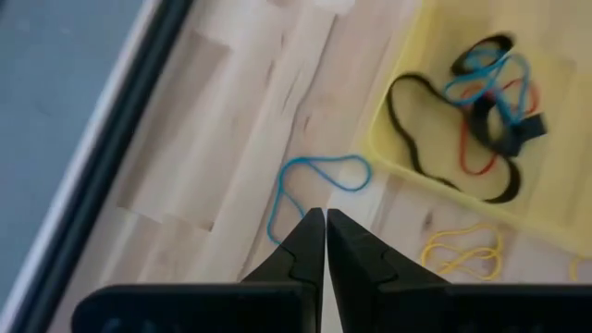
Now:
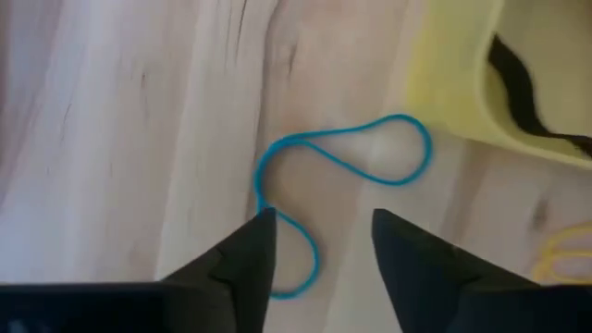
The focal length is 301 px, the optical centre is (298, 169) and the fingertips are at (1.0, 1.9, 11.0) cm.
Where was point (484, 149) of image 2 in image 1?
[399, 179]
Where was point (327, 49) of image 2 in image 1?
[324, 120]
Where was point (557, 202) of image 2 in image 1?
[437, 215]
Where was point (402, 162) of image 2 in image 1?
[355, 180]
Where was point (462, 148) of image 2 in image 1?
[387, 177]
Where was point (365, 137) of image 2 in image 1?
[337, 165]
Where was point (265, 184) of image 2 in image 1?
[283, 181]
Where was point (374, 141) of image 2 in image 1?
[341, 167]
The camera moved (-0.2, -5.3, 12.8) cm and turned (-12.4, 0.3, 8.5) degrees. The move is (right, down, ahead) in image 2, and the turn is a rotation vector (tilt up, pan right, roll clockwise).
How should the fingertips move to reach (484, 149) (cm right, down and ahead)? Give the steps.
Same point in image 1: (399, 179)
Lens distortion: small
Corrected for the turn = (399, 179) rotated by (12.4, -0.3, -8.5) degrees = (395, 98)
Disparity in x = 395 - 484 = -89 px
Pixels from centre = 395 - 298 = 97 px
Depth = (focal length * move right - pixels from centre * move ahead) / disparity = (301 * (-0.2) - 97 * 12.8) / (-89) = (-60.2 - 1241.6) / (-89) = -1301.8 / (-89) = 14.6 cm
Right of the camera = (x - centre x) * depth / focal length = (484 - 298) * 14.6 / 301 = 9.0 cm
Down from the camera = (y - centre y) * depth / focal length = (149 - 169) * 14.6 / 301 = -1.0 cm
From the fingertips = (right, down, depth) - fingertips = (9.0, -1.0, 14.6) - (1.0, 1.9, 11.0) = (8.0, -2.9, 3.6) cm
If I closed now, would that point be between the fingertips? no
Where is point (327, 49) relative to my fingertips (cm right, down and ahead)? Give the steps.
Same point in image 1: (324, 120)
Lens distortion: small
Corrected for the turn = (324, 120) rotated by (12.4, -0.3, -8.5) degrees = (311, 46)
Disparity in x = 311 - 327 = -16 px
Pixels from centre = 311 - 298 = 13 px
Depth = (focal length * move right - pixels from centre * move ahead) / disparity = (301 * (-0.2) - 13 * 12.8) / (-16) = (-60.2 - 166.4) / (-16) = -226.6 / (-16) = 14.2 cm
Right of the camera = (x - centre x) * depth / focal length = (327 - 298) * 14.2 / 301 = 1.4 cm
Down from the camera = (y - centre y) * depth / focal length = (49 - 169) * 14.2 / 301 = -5.7 cm
From the fingertips = (right, down, depth) - fingertips = (1.4, -5.7, 14.2) - (1.0, 1.9, 11.0) = (0.4, -7.6, 3.2) cm
If I closed now, would that point be between the fingertips? no
